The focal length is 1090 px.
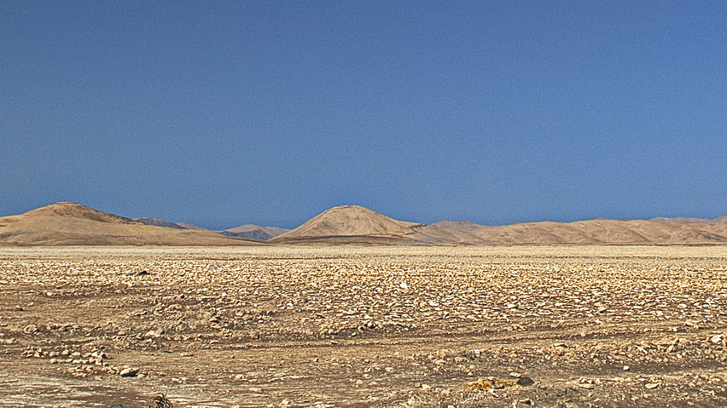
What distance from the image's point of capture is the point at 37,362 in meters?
18.9

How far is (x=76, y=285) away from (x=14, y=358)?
67.7ft

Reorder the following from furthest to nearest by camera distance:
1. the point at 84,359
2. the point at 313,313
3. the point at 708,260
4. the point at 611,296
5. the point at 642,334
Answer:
the point at 708,260 → the point at 611,296 → the point at 313,313 → the point at 642,334 → the point at 84,359

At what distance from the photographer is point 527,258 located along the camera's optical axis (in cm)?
6869

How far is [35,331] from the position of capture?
2365cm

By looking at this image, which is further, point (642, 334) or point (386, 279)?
point (386, 279)

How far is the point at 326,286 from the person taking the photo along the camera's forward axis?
37.8m

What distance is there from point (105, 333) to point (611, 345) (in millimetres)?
10551

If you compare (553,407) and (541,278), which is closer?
(553,407)

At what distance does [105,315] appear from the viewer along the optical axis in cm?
2796

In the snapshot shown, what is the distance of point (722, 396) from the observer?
15.8 meters

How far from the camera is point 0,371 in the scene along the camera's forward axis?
1758cm

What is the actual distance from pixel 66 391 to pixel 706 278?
32046mm

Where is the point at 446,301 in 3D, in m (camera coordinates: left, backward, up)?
(-2.23, -30.82, -2.70)

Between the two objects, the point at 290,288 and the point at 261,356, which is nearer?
the point at 261,356

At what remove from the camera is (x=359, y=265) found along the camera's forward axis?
56853 millimetres

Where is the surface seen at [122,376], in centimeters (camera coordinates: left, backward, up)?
(387, -1728, -278)

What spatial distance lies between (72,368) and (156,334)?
5.30 metres

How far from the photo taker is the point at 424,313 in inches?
1080

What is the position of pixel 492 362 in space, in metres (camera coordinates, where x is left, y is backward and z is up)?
(-2.11, -18.79, -2.64)

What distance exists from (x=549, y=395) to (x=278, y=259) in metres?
54.0

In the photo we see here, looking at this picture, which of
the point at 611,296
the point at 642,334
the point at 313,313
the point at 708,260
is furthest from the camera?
the point at 708,260

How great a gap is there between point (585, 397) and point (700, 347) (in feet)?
20.3
